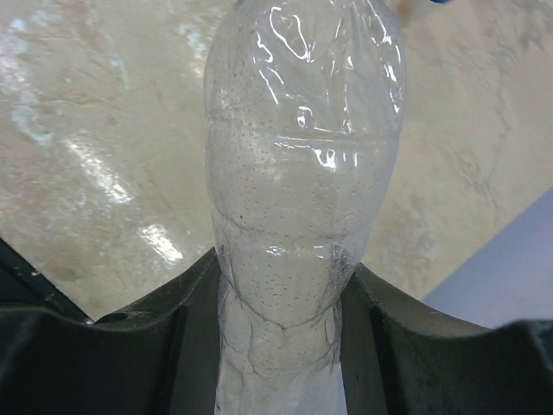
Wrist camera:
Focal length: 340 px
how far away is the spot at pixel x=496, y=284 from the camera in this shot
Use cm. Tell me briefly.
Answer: 39.4 centimeters or so.
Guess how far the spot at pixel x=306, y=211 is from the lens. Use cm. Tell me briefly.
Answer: It's 8.1 centimeters away.
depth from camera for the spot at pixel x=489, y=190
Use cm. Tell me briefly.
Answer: Estimated at 40.4 centimeters.
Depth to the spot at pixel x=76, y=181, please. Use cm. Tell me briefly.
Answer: 28.2 centimeters, roughly.
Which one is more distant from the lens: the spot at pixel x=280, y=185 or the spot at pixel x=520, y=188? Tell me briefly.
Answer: The more distant is the spot at pixel x=520, y=188.
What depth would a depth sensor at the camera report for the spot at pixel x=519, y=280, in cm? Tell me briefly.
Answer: Depth: 38.5 centimeters.
